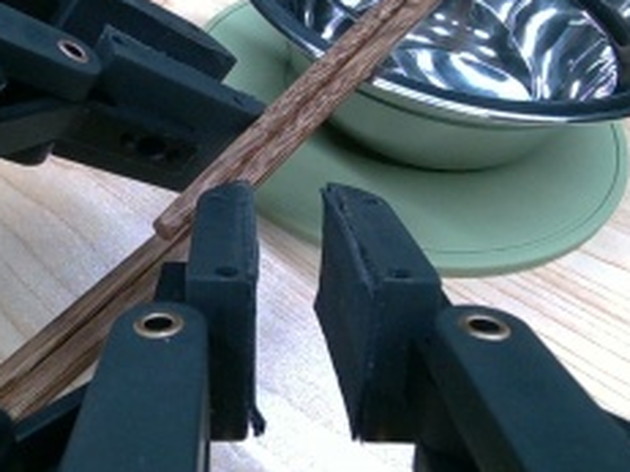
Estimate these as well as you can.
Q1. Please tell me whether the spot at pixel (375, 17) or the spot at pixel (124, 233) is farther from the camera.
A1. The spot at pixel (124, 233), it's more distant.

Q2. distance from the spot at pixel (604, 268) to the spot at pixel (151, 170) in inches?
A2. They're about 5.5 inches apart.

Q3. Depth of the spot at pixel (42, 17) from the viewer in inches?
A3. 4.4 inches from the camera.

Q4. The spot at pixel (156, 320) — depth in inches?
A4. That's 2.6 inches.

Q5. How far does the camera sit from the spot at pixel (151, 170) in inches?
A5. Depth: 4.5 inches.

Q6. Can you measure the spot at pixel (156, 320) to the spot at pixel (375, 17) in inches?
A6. That's roughly 4.0 inches.

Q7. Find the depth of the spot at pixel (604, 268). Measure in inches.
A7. It's 7.4 inches away.

